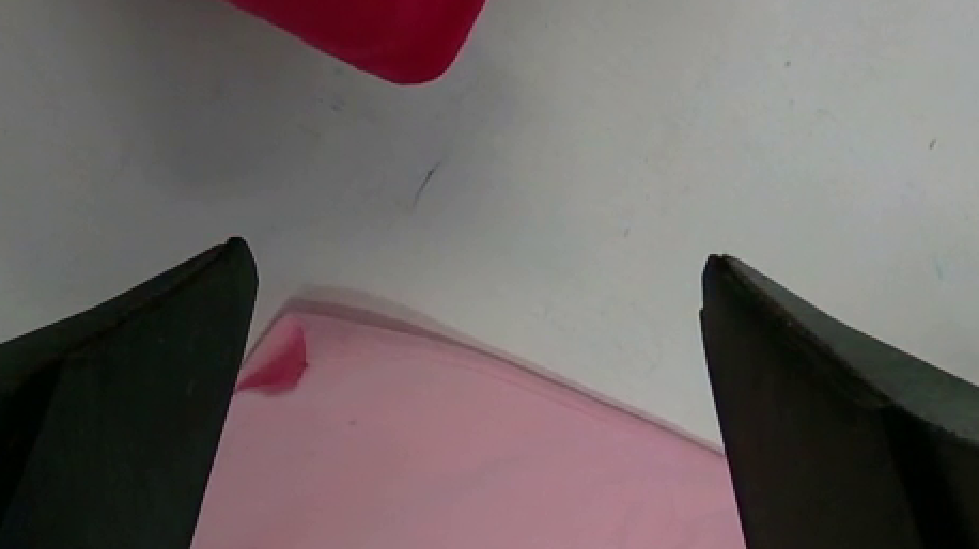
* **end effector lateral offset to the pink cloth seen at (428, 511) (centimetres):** left by 2.3
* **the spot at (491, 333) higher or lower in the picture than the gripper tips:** lower
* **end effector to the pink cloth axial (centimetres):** 1.5
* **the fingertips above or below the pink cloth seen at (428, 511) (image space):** above
